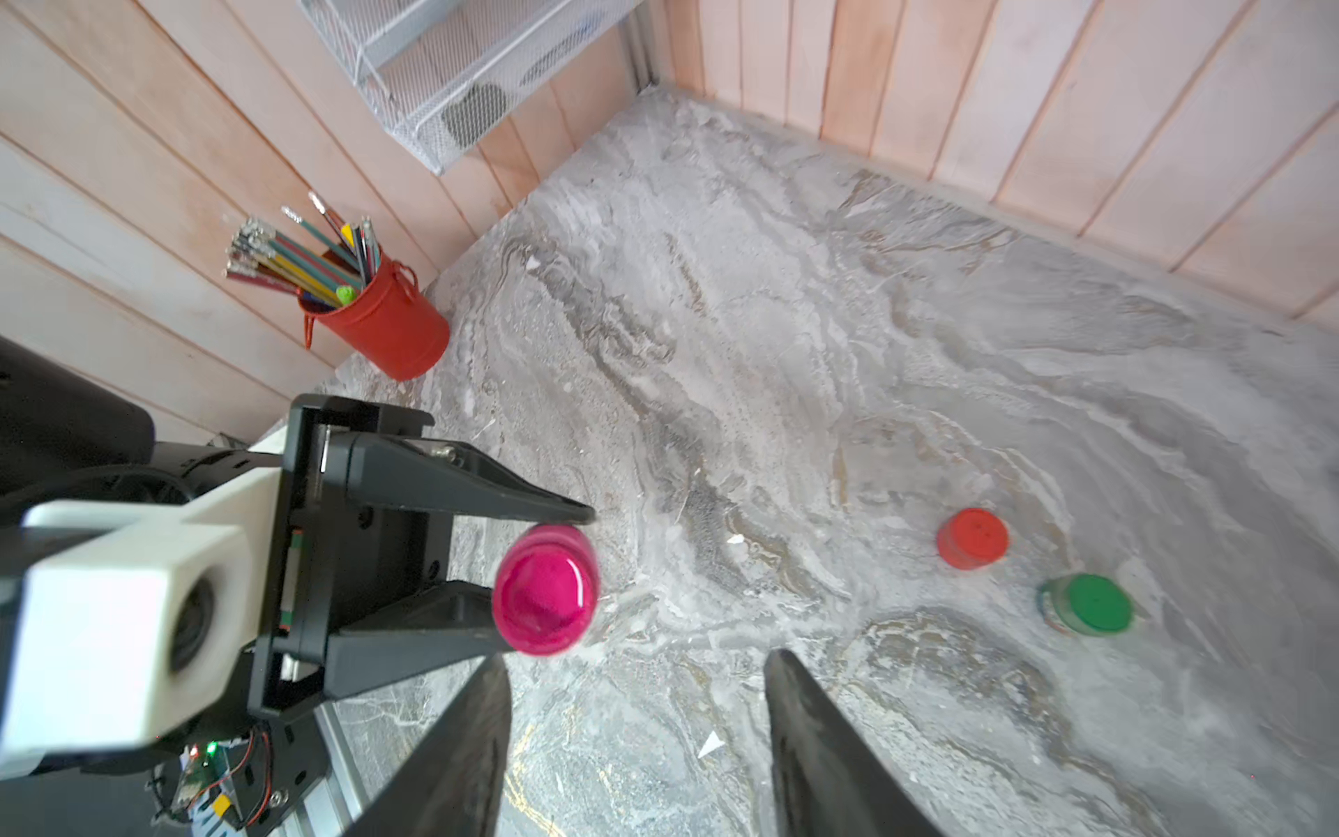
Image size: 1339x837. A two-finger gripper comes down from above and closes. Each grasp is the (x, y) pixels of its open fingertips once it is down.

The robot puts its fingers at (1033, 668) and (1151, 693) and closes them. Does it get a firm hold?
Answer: No

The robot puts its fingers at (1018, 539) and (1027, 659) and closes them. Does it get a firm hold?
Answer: No

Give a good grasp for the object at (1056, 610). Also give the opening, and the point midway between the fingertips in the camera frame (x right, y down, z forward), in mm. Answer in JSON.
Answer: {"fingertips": [[1045, 561], [1101, 657]], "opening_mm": 55, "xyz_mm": [274, 116, 297]}

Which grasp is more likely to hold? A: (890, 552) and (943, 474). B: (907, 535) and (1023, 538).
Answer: B

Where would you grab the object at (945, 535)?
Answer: [[933, 510], [998, 581]]

